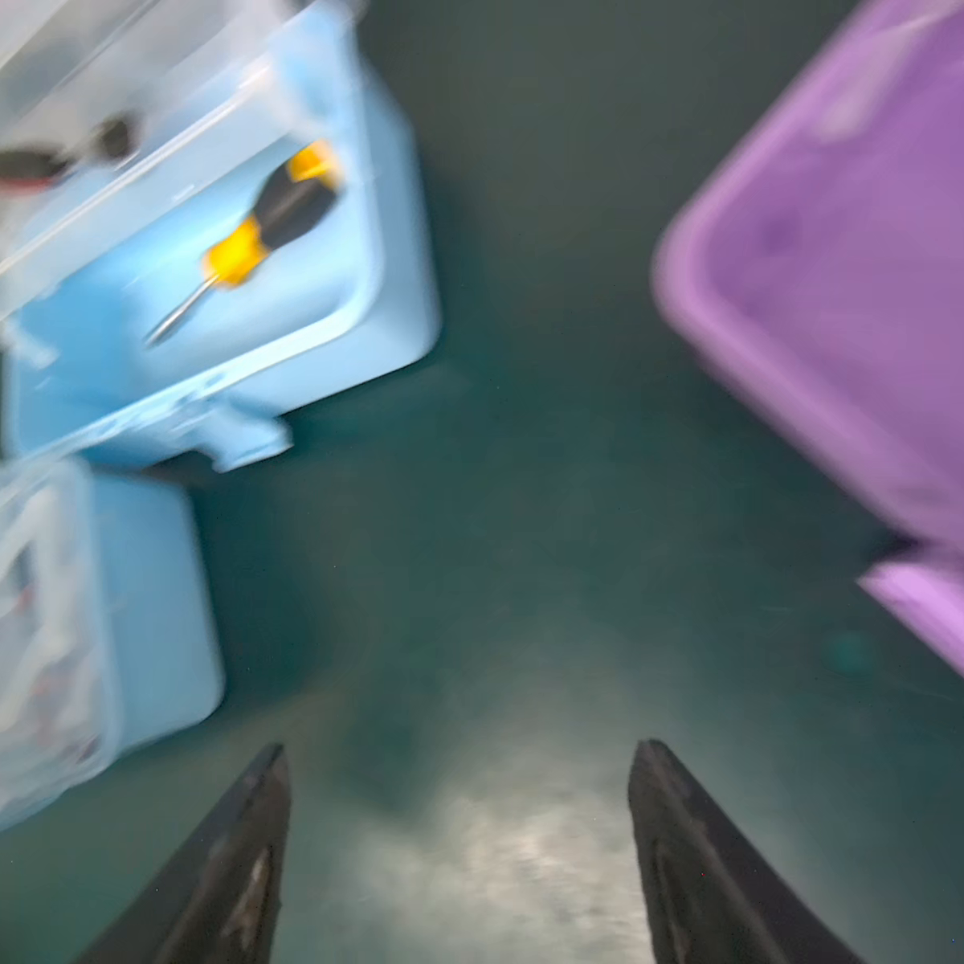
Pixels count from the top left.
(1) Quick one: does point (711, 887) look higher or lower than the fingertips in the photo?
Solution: lower
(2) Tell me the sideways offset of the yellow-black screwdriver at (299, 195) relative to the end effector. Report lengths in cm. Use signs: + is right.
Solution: -8.3
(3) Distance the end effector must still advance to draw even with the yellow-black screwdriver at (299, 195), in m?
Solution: 0.280
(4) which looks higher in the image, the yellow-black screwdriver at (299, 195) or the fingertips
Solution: the yellow-black screwdriver at (299, 195)
